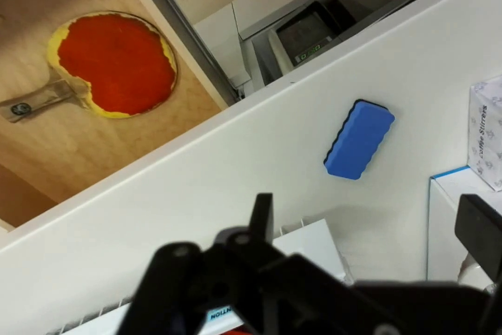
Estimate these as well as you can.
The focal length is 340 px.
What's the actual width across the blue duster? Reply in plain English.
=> Just about 2.2 in.
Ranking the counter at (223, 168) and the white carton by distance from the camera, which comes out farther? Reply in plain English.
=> The white carton is farther.
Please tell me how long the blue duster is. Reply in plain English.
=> I make the blue duster about 4.3 in.
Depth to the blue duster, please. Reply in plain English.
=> Roughly 17.1 in.
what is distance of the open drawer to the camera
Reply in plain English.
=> Looks like 22.4 in.
